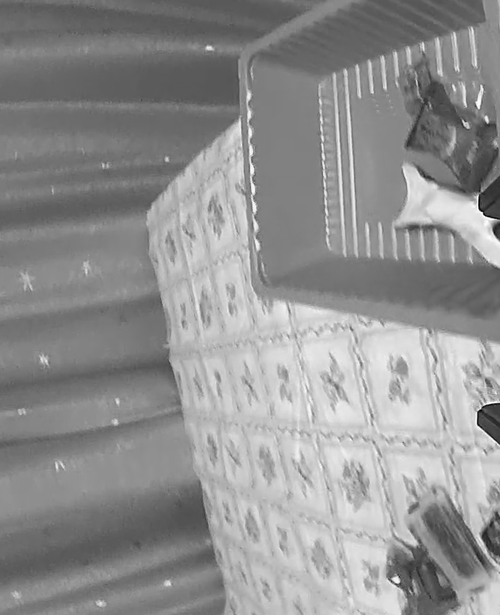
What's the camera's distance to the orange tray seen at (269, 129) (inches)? The estimated depth of the orange tray seen at (269, 129) from the camera is 18.0 inches.
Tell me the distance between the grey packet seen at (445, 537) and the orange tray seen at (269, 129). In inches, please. The direct distance between the grey packet seen at (445, 537) and the orange tray seen at (269, 129) works out to 14.1 inches.
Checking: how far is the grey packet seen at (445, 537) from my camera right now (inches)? Measured from the camera, the grey packet seen at (445, 537) is 14.8 inches away.
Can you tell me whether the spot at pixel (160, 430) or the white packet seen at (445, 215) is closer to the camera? When the spot at pixel (160, 430) and the white packet seen at (445, 215) are compared by distance to the camera, the closer is the white packet seen at (445, 215).
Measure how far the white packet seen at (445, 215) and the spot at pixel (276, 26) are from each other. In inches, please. The segment joining the white packet seen at (445, 215) and the spot at pixel (276, 26) has a length of 43.0 inches.
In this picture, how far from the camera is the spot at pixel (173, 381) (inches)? Relative to the camera, the spot at pixel (173, 381) sits at a depth of 37.2 inches.
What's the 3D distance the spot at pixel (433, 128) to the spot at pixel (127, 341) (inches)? The spot at pixel (433, 128) and the spot at pixel (127, 341) are 28.9 inches apart.
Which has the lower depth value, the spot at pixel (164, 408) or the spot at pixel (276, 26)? Of the two, the spot at pixel (164, 408) and the spot at pixel (276, 26), the one nearest the camera is the spot at pixel (164, 408).
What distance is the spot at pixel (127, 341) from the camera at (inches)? In this image, the depth of the spot at pixel (127, 341) is roughly 37.6 inches.
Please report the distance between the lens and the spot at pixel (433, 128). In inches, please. Looking through the camera, the spot at pixel (433, 128) is about 12.5 inches away.
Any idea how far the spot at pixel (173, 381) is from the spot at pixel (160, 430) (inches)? The straight-line distance between the spot at pixel (173, 381) and the spot at pixel (160, 430) is 3.5 inches.
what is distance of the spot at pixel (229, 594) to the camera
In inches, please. From the viewpoint of this photo, the spot at pixel (229, 594) is 34.4 inches away.
